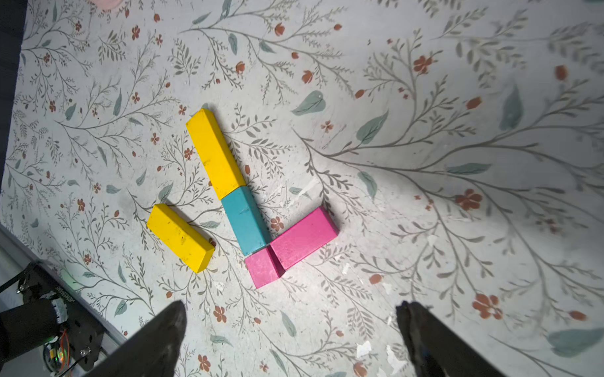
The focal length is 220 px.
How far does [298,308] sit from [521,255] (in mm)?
187

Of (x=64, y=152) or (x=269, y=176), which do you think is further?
(x=64, y=152)

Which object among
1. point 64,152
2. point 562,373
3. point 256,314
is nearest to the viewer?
point 562,373

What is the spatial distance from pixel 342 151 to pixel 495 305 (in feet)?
0.53

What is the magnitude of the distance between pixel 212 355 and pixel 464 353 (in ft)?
0.91

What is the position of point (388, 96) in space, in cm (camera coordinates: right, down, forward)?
(7.5, -7.4, 19.3)

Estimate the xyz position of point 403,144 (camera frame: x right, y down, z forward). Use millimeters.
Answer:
(86, -35, 189)

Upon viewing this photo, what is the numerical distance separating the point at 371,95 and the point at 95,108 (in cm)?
38.4

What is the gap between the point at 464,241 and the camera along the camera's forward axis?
17.6 cm

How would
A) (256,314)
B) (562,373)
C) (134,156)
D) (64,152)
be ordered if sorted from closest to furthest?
(562,373), (256,314), (134,156), (64,152)

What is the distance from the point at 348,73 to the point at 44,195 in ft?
1.68

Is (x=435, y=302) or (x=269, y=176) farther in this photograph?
(x=269, y=176)

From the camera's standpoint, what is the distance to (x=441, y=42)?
0.18 m

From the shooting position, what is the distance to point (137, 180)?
29.3cm

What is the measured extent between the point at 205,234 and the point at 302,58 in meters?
0.21

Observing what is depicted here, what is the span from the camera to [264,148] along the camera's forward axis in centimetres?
23.2

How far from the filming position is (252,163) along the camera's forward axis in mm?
236

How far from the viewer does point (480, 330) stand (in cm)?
17.4

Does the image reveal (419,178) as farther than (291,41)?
No

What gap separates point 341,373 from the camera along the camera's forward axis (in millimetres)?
208

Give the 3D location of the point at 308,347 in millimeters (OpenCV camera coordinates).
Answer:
(6, 146, 218)

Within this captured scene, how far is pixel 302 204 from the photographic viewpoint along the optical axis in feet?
0.72

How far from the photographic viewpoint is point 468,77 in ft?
0.57
